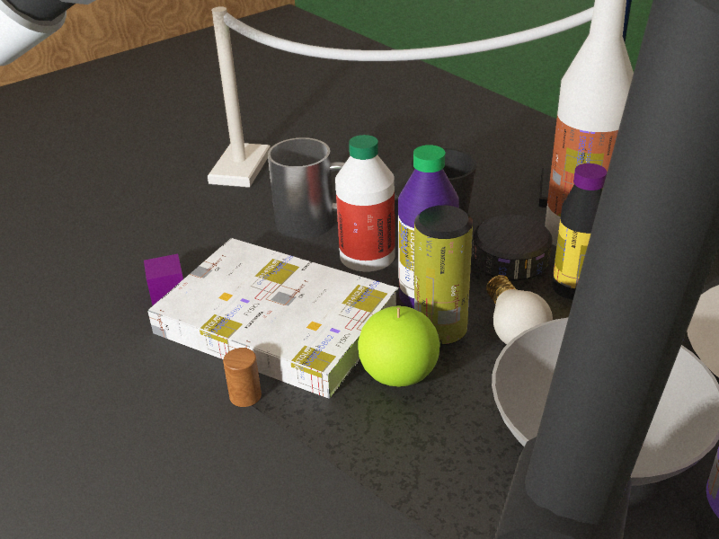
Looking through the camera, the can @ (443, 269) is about 30.2 in away.
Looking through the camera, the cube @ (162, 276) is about 34.4 in away.
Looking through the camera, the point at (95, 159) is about 45.8 in away.
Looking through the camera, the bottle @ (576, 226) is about 32.5 in away.
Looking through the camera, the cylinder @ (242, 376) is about 29.3 in away.
